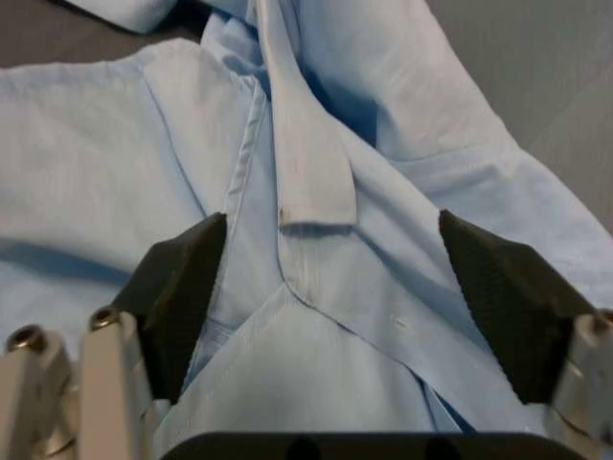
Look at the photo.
If I drew a straight line from the surface at (170, 26) to the surface at (461, 34), how long would it be? -> approximately 0.382 m
If I drew a straight line from the surface at (550, 31) to the surface at (532, 74), how long would it be? -> approximately 0.042 m
If I drew a straight line from the surface at (580, 120) to the surface at (514, 56), how long would it be? -> approximately 0.105 m
In this picture, how far from the camera is the surface at (532, 74)? -> approximately 0.425 m
Between the surface at (518, 65) and the surface at (170, 26), what's closest to the camera? -> the surface at (170, 26)
the camera and the surface at (461, 34) less than 0.59 m apart? -> yes
How far away from the viewer does the surface at (514, 56) sit? -> approximately 0.422 m
